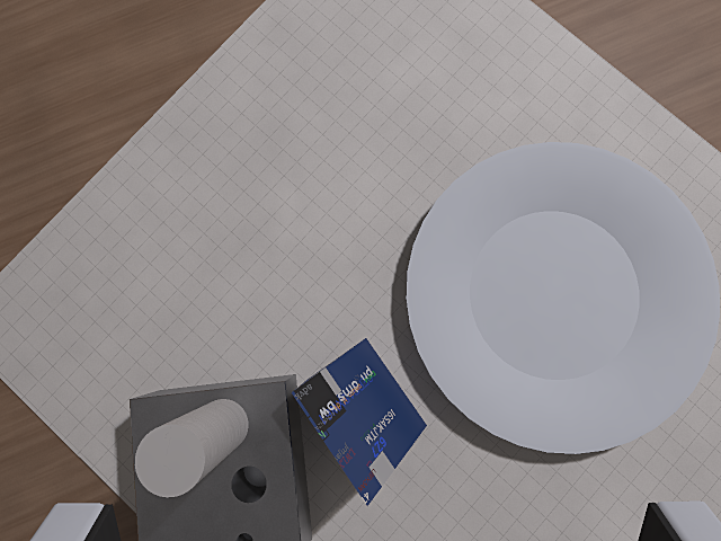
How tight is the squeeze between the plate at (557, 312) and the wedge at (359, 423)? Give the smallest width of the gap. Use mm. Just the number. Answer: 23
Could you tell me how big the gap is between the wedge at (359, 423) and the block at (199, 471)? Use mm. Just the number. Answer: 6
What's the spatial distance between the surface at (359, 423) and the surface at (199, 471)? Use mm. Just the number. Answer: 89
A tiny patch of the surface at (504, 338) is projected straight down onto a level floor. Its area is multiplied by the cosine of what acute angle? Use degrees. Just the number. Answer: 0
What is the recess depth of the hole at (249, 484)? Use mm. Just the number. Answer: 26
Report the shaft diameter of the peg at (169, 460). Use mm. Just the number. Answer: 25
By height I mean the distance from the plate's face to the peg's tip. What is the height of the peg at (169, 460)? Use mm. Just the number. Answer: 68
